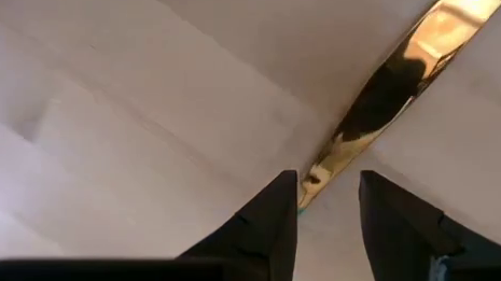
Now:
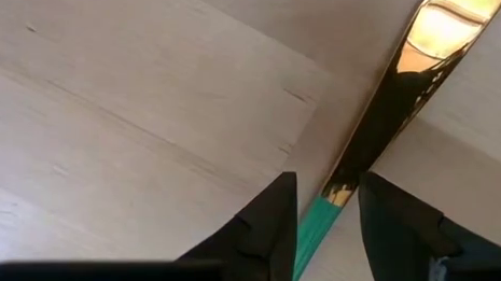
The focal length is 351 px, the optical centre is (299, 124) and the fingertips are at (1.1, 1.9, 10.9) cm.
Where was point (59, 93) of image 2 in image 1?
[104, 93]
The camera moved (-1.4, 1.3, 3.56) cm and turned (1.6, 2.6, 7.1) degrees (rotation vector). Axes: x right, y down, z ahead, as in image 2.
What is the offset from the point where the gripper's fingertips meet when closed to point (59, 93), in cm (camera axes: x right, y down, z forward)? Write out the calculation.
In image 1: (104, 93)
Lens distortion: small
Without the rotation = (104, 93) rotated by (-1.6, -2.6, -7.1) degrees = (81, 128)
Parallax in y = 128 - 93 = 35 px
Pixels from centre = 128 - 124 = 4 px
Depth = (focal length × move down - pixels from centre × move ahead) / parallax = (351 × 1.3 - 4 × 3.56) / 35 = (456.3 - 14.24) / 35 = 442.06 / 35 = 12.6 cm
Right of the camera = (x - centre x) × depth / focal length = (59 - 299) × 12.6 / 351 = -8.6 cm
Down from the camera = (y - centre y) × depth / focal length = (93 - 124) × 12.6 / 351 = -1.1 cm
Offset = (right, down, depth) - fingertips = (-8.6, -1.1, 12.6) - (1.1, 1.9, 10.9) = (-9.7, -3.0, 1.7) cm
Is that point where the fingertips would close? no
